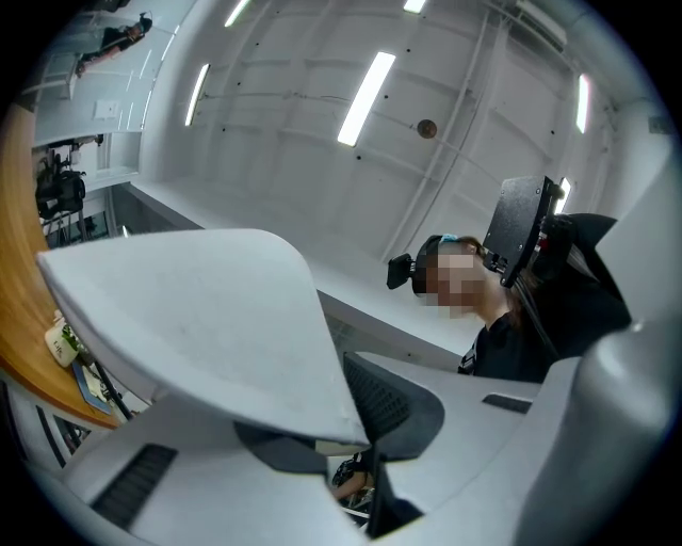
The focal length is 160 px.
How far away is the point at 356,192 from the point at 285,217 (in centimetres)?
125.9

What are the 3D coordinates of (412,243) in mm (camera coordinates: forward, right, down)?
(2078, 996, -405)

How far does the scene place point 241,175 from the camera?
8.257ft

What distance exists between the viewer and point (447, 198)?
1.72 m

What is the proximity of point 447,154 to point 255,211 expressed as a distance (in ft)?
9.88

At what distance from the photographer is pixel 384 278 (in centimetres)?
213.9

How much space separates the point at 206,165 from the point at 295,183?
2362 mm

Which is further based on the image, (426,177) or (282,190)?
(282,190)

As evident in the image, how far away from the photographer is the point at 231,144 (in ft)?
7.47

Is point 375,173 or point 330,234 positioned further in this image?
point 330,234

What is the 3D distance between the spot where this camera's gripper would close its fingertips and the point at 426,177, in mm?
2311

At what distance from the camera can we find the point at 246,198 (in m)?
2.64

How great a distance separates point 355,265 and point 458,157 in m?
1.96

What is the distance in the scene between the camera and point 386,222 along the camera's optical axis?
7.329ft

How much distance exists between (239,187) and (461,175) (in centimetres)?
369.0

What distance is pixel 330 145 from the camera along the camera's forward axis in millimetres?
2021

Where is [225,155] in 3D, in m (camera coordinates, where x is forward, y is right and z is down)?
(2.385, -2.309, -2.375)

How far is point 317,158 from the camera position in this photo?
215.3 centimetres

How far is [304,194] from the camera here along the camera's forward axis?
2.43 metres

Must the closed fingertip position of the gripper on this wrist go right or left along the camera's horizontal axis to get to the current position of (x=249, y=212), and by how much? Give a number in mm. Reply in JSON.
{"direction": "left", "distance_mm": 1564}

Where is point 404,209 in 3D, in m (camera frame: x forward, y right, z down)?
(2.075, 0.895, -0.890)

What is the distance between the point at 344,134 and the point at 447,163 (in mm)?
1319

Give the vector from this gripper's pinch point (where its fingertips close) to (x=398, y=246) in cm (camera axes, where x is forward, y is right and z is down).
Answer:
(207.0, 80.6, -42.4)
